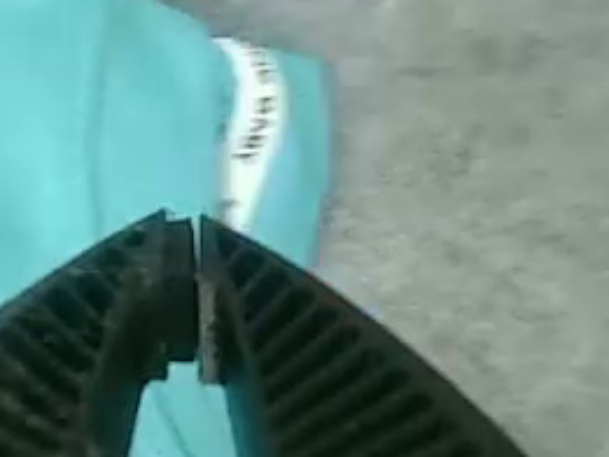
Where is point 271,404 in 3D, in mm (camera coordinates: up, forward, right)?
(-16, 103, -3)

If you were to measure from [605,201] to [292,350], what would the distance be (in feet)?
0.384

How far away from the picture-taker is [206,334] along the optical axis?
0.125 meters

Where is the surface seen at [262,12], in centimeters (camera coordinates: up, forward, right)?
(3.8, 18.4, -0.7)

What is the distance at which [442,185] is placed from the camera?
20.2 cm

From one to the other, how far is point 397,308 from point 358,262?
1.3 centimetres

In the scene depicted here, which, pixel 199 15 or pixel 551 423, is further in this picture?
pixel 551 423

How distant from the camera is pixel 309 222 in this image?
192 millimetres

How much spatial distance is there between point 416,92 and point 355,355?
3.78 inches

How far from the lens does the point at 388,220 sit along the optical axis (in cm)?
20.2

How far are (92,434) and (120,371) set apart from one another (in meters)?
0.011

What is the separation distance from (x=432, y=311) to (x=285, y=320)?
0.324 feet

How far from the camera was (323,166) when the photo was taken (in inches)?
7.57

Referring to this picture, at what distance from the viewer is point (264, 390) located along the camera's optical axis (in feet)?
0.341

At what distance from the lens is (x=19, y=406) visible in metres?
0.097

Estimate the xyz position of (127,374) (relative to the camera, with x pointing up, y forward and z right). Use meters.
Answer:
(-0.015, 0.111, -0.018)

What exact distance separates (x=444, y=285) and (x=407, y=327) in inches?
0.43

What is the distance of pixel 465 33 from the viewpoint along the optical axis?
19.3 centimetres

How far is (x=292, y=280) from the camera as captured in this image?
11.9 cm
